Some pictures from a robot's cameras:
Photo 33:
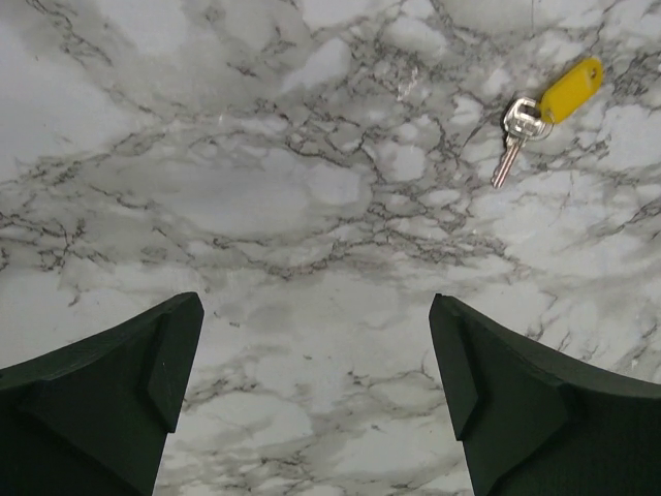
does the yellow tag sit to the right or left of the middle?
right

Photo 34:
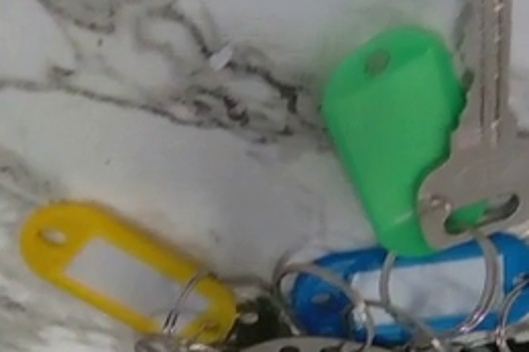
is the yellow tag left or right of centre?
left

